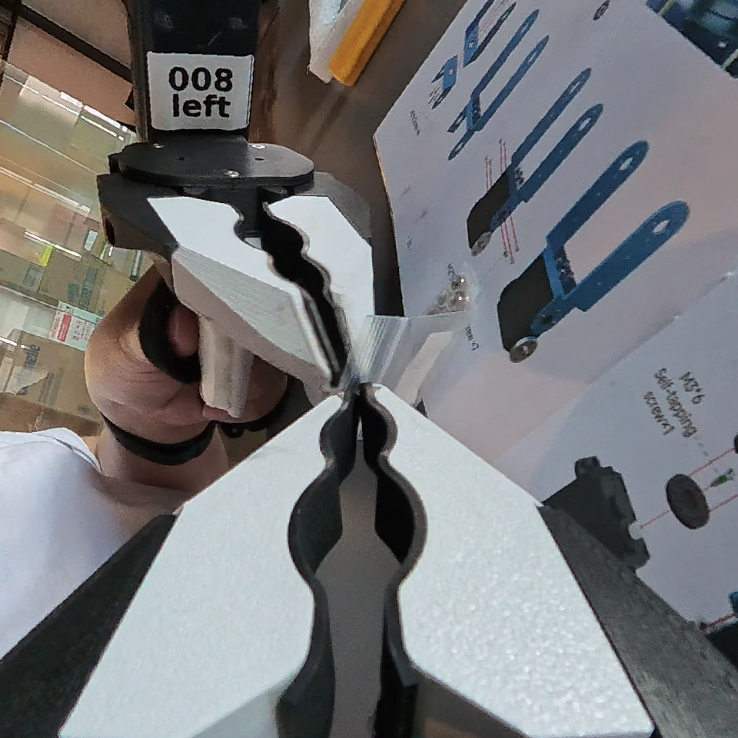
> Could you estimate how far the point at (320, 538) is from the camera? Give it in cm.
about 10.4 centimeters
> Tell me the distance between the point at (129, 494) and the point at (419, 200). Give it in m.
about 0.207 meters
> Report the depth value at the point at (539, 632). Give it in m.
about 0.072 meters
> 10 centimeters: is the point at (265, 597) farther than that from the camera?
no
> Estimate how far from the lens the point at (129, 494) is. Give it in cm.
about 31.8 centimeters
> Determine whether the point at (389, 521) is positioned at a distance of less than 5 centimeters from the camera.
no
